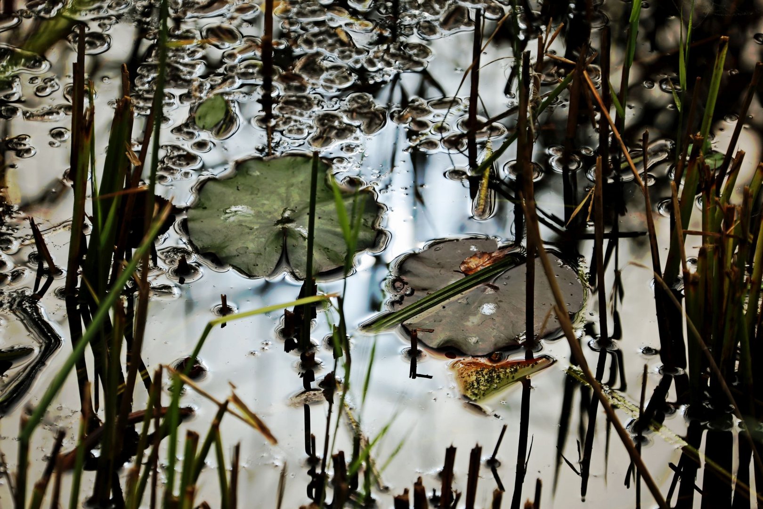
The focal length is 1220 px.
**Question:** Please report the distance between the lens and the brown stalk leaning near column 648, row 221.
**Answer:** 1.12 metres

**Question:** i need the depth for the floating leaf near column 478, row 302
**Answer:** 1.21 metres

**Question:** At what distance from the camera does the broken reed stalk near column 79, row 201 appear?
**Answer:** 1.11 metres

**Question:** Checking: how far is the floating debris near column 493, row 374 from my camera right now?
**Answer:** 1.15 metres

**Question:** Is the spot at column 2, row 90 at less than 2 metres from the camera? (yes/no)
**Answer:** yes

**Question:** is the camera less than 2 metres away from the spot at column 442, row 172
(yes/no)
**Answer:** yes

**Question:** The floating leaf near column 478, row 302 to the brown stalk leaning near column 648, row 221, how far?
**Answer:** 0.19 metres

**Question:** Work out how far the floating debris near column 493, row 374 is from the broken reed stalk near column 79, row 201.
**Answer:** 0.42 metres

